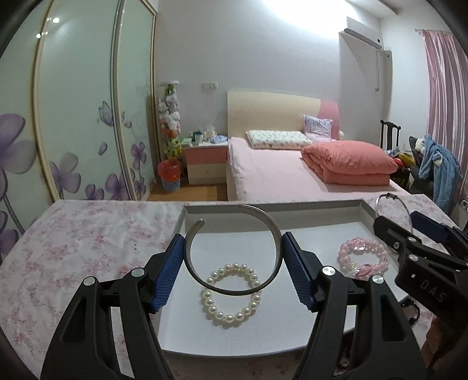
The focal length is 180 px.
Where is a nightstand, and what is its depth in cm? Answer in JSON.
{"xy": [207, 160], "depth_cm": 189.4}
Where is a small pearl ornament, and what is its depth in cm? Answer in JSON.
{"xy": [230, 269], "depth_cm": 19.7}
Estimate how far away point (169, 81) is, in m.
1.755
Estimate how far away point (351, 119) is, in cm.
207.0
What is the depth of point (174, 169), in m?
1.834
